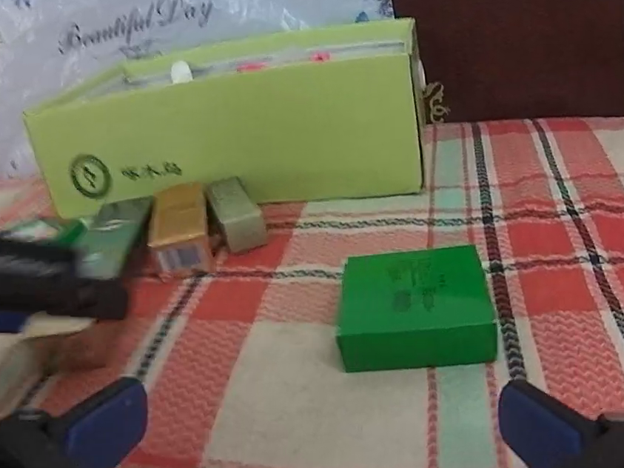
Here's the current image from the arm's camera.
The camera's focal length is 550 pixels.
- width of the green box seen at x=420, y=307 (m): 0.06
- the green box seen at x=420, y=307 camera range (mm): 211
